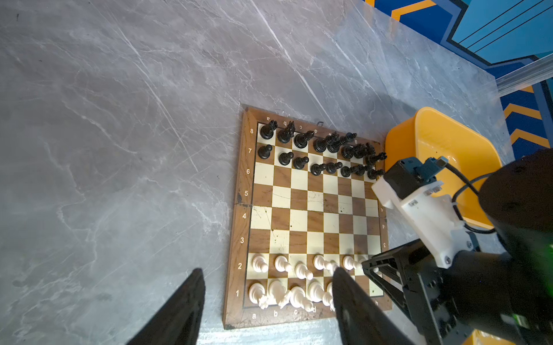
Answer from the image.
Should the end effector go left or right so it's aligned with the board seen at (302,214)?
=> right
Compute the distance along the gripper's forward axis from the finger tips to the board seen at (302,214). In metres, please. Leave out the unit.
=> 0.141
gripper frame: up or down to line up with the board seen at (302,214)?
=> down
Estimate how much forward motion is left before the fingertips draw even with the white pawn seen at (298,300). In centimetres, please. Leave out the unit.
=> 7.2
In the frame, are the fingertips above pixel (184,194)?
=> no
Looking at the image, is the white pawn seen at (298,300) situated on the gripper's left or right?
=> right
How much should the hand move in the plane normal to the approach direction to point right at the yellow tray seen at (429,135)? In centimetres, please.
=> 31.8 to the right, 2.9 down
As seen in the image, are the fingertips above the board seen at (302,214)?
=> no
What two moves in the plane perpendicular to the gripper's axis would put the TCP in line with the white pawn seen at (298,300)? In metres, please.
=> 0.034 to the right, 0.135 down
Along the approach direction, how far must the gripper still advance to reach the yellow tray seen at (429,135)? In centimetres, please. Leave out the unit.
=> 30.2
